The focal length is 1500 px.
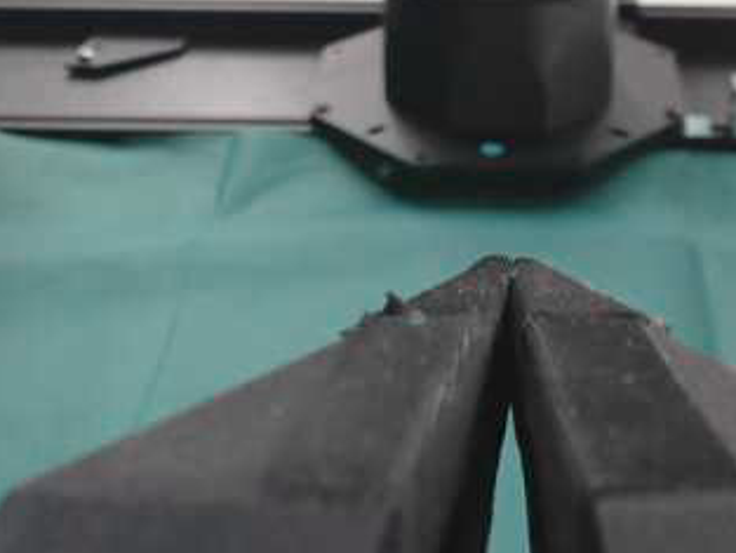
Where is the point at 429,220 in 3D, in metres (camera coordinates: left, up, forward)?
(-0.027, 0.025, 0.652)

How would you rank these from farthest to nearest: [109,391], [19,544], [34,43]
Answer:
[34,43] > [109,391] > [19,544]

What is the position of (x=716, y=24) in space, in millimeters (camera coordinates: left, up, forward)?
(-193, 140, 819)

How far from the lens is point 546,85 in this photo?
666 millimetres

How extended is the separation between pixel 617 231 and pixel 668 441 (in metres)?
0.58

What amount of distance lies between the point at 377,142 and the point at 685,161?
0.14m

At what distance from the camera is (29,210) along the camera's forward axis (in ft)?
2.14

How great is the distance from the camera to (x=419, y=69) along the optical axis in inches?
26.72

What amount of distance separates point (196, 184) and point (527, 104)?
0.15 metres

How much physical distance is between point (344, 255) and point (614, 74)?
0.18m

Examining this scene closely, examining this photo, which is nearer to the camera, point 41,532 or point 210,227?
point 41,532

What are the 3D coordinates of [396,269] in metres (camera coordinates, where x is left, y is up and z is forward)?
(-0.012, 0.003, 0.620)

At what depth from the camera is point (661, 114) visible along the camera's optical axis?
701 mm

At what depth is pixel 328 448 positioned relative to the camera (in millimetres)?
71

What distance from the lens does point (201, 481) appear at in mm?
66

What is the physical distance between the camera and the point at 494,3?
25.34 inches

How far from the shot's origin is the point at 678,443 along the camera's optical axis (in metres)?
0.07

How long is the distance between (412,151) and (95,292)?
6.13 inches

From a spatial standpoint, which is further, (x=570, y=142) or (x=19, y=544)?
(x=570, y=142)

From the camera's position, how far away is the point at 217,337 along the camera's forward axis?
0.58m

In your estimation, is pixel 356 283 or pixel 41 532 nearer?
pixel 41 532

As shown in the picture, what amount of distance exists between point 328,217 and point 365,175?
38 millimetres

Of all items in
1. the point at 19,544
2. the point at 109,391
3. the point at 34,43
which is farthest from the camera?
the point at 34,43
